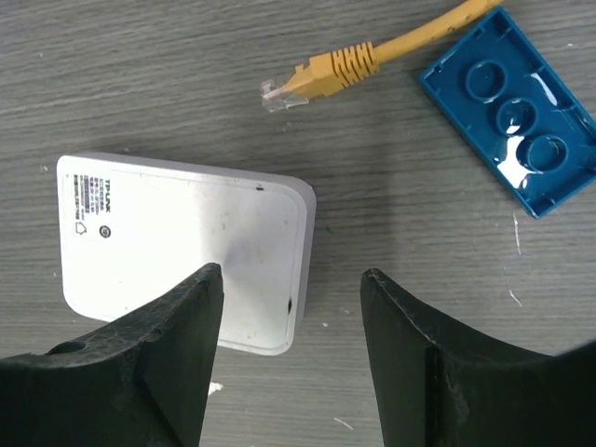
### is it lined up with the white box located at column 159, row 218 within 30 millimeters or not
no

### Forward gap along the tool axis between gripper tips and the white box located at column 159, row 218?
20 millimeters

